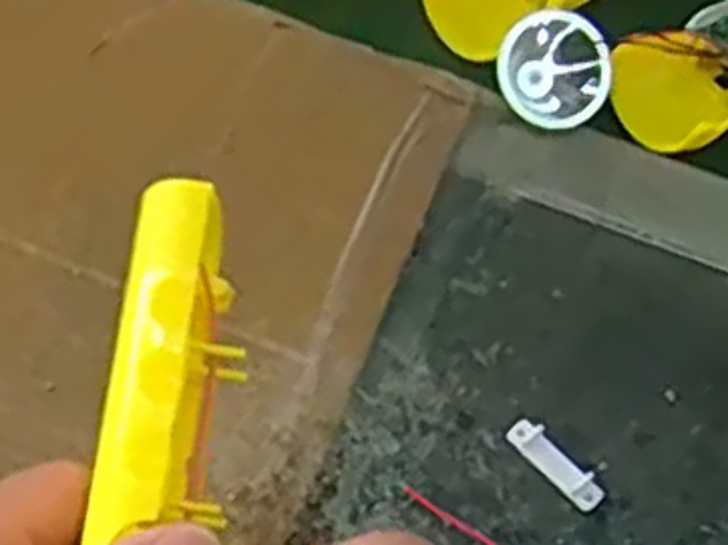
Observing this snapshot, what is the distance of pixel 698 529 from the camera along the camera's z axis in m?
0.399

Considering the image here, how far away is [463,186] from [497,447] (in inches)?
3.82

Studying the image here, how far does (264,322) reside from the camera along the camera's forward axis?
0.414 m

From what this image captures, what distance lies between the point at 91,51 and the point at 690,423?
0.815 ft

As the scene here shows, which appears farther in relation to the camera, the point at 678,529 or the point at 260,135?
the point at 260,135

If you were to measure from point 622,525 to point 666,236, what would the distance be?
110 millimetres

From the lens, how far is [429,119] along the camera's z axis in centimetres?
45.6

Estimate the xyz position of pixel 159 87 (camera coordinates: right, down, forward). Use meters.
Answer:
(-0.074, -0.067, 0.452)

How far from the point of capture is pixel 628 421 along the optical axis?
41.5 centimetres

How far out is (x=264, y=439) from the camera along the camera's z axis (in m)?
0.393

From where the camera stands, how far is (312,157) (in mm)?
443

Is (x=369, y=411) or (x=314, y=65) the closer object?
(x=369, y=411)

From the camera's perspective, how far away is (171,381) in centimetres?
26.0

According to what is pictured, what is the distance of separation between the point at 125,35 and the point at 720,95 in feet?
0.728

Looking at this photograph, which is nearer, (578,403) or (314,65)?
(578,403)

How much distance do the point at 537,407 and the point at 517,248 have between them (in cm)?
6.0

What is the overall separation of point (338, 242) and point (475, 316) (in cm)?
5.3

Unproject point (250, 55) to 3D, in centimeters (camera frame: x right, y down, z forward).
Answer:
(-4.2, -8.0, 46.2)

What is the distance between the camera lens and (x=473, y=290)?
43.4cm

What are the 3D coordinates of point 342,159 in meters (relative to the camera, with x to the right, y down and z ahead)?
(-0.008, -0.040, 0.443)

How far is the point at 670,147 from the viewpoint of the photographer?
461mm
